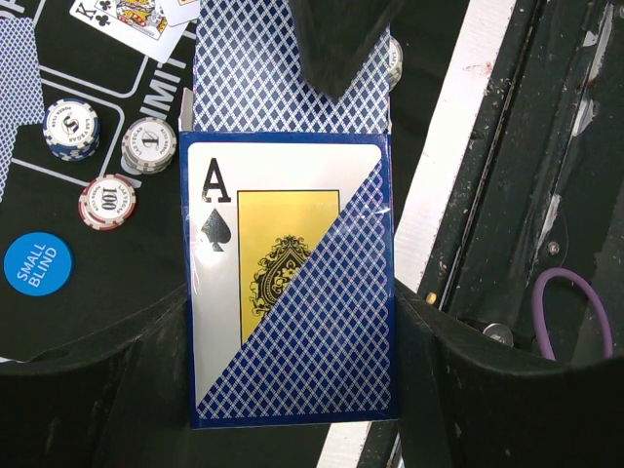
### depth of the spot at 445,49
Options: 67.6 centimetres | 17.6 centimetres | 34.5 centimetres
34.5 centimetres

### depth of the spot at 438,96
Options: 71.0 centimetres | 49.3 centimetres | 34.2 centimetres | 23.8 centimetres
34.2 centimetres

### depth of the spot at 206,41
Options: 18.8 centimetres | 7.0 centimetres | 11.5 centimetres
11.5 centimetres

